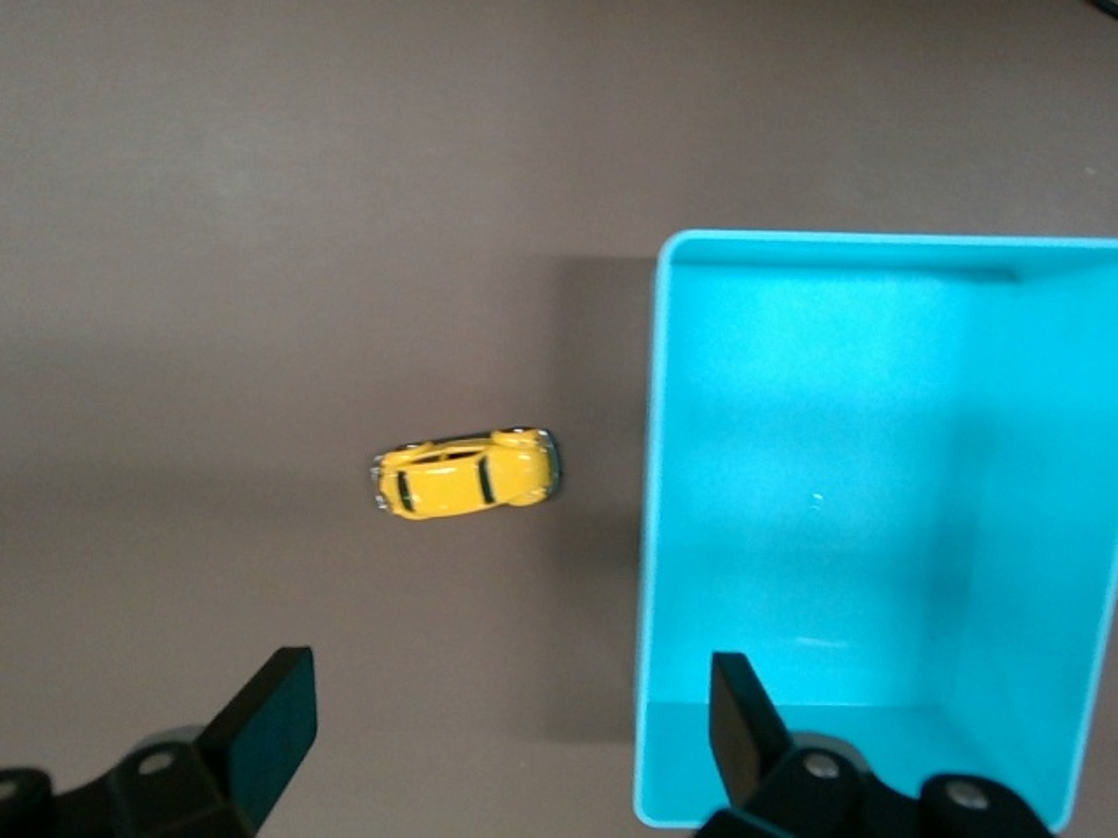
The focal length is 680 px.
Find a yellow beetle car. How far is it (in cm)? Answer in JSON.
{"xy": [467, 477], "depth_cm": 39.6}
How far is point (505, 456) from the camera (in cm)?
39.9
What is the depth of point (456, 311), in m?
0.406
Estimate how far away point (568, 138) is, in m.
0.385
